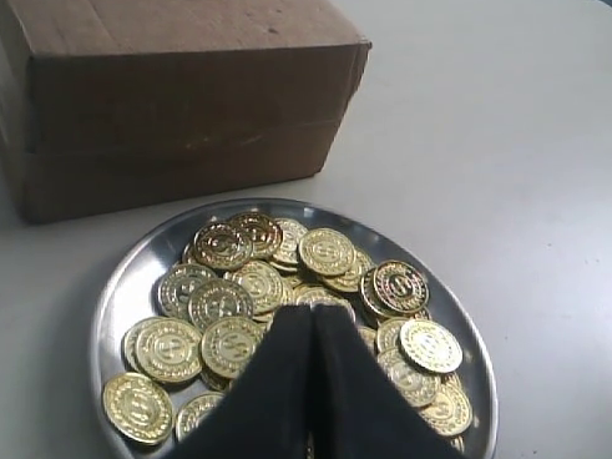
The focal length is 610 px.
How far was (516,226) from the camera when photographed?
0.45m

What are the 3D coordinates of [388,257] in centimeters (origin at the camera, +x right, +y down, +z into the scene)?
(5.0, 1.7, 37.0)

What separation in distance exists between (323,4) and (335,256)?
16.0 centimetres

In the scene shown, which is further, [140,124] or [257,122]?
[257,122]

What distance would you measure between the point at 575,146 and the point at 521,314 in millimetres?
243

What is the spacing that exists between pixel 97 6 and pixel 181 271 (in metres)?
0.14

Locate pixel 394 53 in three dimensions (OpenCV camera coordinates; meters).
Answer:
(0.088, -0.175, 0.597)

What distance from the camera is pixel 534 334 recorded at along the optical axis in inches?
14.66

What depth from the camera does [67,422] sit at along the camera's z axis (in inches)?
10.42

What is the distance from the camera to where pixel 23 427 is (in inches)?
10.18

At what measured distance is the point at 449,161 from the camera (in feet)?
1.58

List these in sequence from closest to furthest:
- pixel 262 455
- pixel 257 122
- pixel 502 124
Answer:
pixel 262 455, pixel 257 122, pixel 502 124

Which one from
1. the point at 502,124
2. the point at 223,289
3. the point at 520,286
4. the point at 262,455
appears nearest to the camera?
the point at 262,455

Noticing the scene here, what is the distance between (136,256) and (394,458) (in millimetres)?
264

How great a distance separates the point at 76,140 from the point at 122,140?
23mm

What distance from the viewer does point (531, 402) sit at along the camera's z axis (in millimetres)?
337

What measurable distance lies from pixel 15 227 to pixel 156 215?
73 millimetres

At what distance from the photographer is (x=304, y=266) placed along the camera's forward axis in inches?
13.82

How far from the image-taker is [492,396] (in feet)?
1.04

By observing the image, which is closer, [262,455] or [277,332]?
[262,455]

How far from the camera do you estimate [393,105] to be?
52.3 cm

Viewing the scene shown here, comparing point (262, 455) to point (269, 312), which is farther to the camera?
point (269, 312)

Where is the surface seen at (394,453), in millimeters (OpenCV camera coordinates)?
(10, 25, 72)
